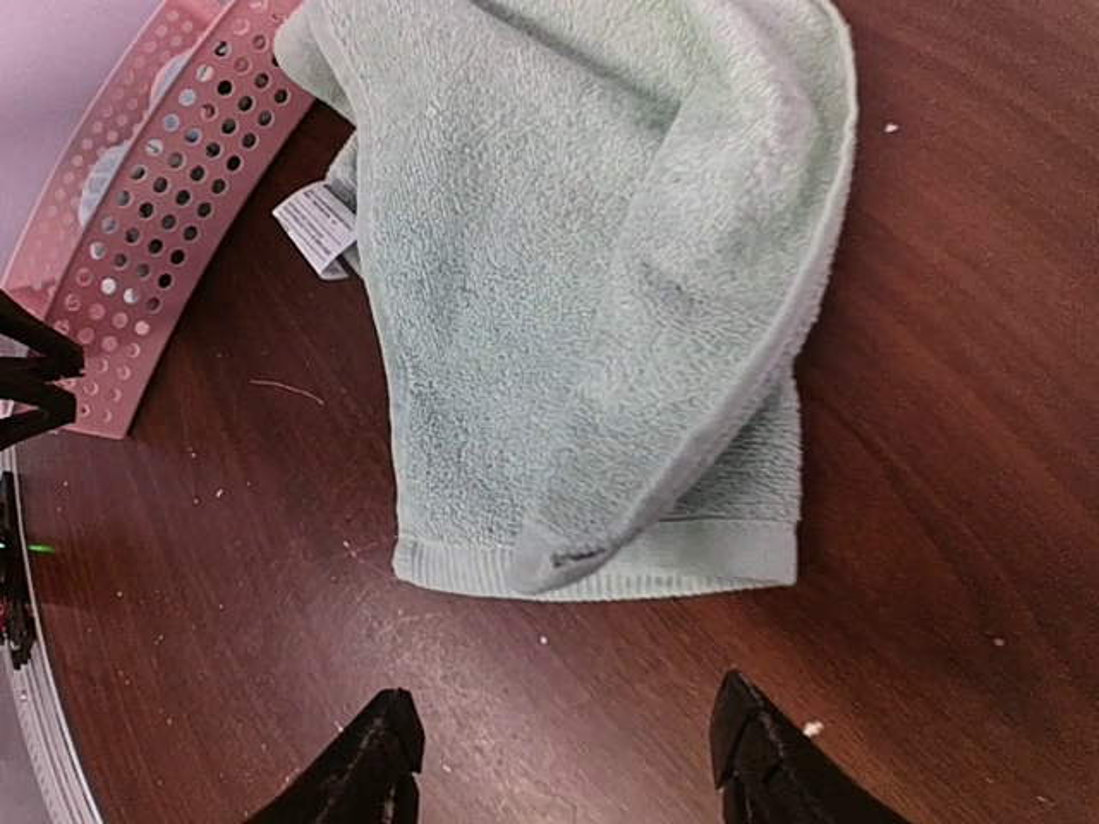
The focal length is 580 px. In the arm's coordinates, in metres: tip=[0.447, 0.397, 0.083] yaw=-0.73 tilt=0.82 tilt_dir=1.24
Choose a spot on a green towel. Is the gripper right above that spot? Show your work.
Green towel: at (593, 187)
Spot straight below the gripper: (653, 675)
Error right in the picture ≈ -0.004 m
Error up in the picture ≈ 0.141 m
Picture right, in the arm's axes = (cos(yaw), sin(yaw)) = (cos(-0.73), sin(-0.73)) = (0.745, -0.667)
Picture up, in the arm's axes = (-sin(yaw), cos(yaw)) = (0.667, 0.745)
Move = error right × picture right + error up × picture up = -0.004 × (0.745, -0.667) + 0.141 × (0.667, 0.745) = (0.091, 0.108) m
Goal = tip + move = (0.447, 0.397) + (0.091, 0.108) = (0.538, 0.505) m
Length of the move = √(0.091² + 0.108²) = 0.141 m
Lined up (within 0.02 m)? 0.141 ≥ 0.02, so no
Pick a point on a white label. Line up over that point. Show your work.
White label: at (315, 218)
Spot straight below the gripper: (653, 675)
Error right in the picture ≈ -0.093 m
Error up in the picture ≈ 0.141 m
Picture right, in the arm's axes = (cos(yaw), sin(yaw)) = (cos(-0.73), sin(-0.73)) = (0.745, -0.667)
Picture up, in the arm's axes = (-sin(yaw), cos(yaw)) = (0.667, 0.745)
Move = error right × picture right + error up × picture up = -0.093 × (0.745, -0.667) + 0.141 × (0.667, 0.745) = (0.025, 0.167) m
Goal = tip + move = (0.447, 0.397) + (0.025, 0.167) = (0.472, 0.564) m
Length of the move = √(0.025² + 0.167²) = 0.169 m
Lined up before the move (within 0.02 m)? 0.169 ≥ 0.02, so no
